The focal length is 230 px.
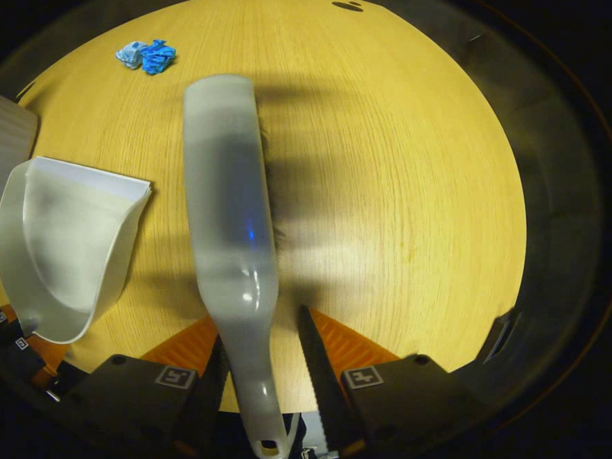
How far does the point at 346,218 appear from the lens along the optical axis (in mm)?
148

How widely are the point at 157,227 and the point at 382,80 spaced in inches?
9.45

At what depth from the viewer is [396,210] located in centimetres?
15.4

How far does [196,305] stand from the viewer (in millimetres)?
136

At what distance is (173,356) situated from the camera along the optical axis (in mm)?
73

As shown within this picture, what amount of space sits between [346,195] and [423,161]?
82mm

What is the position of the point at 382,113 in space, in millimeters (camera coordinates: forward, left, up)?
(152, -69, 106)

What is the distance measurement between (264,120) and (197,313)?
0.543 ft

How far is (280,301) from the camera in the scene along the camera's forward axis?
0.143 meters

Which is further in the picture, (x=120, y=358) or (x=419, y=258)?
(x=419, y=258)

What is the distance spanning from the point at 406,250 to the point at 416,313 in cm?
6.3

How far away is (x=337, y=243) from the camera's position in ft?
0.484

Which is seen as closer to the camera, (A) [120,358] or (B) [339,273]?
(A) [120,358]

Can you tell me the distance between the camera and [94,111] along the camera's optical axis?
111 millimetres

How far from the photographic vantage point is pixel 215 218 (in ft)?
0.289

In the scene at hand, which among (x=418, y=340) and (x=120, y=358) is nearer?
(x=120, y=358)

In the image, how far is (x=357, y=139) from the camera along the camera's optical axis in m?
0.149

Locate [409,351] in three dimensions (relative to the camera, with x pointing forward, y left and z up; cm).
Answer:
(16.1, -10.3, -12.4)

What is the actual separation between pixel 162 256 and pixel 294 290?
9.7 centimetres

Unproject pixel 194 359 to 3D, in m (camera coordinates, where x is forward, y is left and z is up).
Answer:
(0.075, 0.047, -0.068)

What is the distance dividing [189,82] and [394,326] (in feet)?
0.946
